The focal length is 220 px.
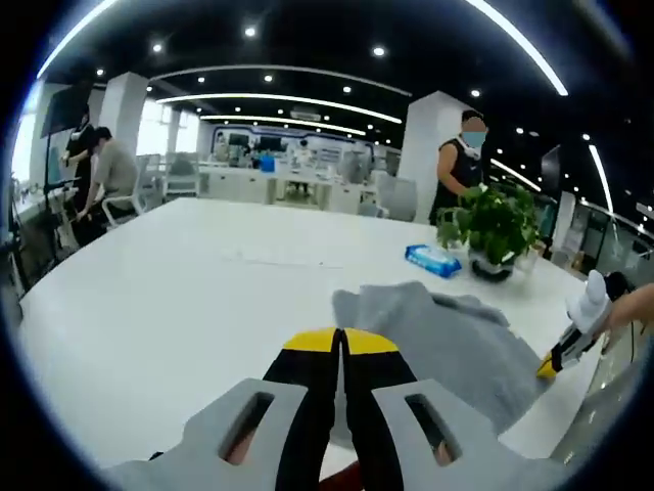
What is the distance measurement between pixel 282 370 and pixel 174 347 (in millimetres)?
243

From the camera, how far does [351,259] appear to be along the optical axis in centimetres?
59.0

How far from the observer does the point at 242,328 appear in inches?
10.82

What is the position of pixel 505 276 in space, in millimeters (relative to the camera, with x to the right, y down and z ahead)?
(557, 126, 540)

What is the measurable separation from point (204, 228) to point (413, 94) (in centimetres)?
433.7

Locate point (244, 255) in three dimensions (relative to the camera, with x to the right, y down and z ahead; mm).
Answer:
(-218, 41, 496)

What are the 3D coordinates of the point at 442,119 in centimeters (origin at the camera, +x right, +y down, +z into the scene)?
(174.8, -191.8, 280.9)

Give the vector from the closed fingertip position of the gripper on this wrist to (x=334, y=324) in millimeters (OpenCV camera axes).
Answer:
(3, 87, 202)

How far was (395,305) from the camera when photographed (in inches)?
14.79

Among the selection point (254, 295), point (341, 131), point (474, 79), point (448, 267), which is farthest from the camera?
point (341, 131)

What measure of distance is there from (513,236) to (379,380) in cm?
64.8

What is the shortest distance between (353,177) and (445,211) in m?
2.968

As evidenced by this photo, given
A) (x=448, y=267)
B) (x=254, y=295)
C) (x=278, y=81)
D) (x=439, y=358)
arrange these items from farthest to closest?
1. (x=278, y=81)
2. (x=448, y=267)
3. (x=254, y=295)
4. (x=439, y=358)

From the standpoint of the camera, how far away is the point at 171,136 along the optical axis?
4142 millimetres

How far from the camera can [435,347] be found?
286 millimetres

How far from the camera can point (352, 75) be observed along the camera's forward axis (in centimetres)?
306.7

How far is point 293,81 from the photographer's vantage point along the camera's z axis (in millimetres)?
3567

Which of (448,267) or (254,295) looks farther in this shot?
(448,267)

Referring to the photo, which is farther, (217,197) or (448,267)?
(217,197)

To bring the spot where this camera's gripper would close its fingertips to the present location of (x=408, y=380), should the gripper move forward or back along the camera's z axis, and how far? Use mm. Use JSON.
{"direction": "back", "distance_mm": 59}

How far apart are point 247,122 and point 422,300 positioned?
656.6 cm

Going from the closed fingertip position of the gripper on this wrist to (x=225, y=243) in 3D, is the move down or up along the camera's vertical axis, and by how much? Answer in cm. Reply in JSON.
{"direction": "up", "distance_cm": 3.5}

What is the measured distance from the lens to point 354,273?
20.11 inches

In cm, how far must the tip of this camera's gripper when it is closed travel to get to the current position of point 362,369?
5.1

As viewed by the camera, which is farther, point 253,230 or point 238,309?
point 253,230

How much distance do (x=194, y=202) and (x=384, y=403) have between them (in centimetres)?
111.8

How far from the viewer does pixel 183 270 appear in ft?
1.209
